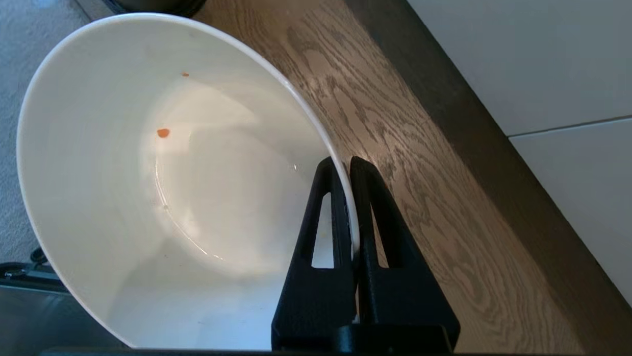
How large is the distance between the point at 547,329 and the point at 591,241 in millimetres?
247

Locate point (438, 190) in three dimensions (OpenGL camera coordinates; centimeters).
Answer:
(24.1, -2.5, -64.8)

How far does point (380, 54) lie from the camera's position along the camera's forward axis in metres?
0.646

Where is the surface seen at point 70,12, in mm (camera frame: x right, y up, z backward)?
(-480, 323, -646)

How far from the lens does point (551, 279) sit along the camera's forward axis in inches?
25.54

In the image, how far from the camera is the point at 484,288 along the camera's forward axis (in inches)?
25.60

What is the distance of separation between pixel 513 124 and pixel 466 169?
16.5 centimetres

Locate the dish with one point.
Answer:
(145, 186)

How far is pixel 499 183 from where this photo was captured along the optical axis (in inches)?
25.43

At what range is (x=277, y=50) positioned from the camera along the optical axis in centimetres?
64.9

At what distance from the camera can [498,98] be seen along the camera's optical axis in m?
0.485

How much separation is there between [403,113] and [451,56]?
14.7 cm

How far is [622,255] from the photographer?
1.530 feet

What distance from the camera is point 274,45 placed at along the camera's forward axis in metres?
0.649

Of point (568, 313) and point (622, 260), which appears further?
point (568, 313)

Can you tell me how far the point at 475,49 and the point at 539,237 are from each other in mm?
418

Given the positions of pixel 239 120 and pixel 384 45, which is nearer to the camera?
pixel 239 120

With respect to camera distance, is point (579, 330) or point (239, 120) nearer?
point (239, 120)
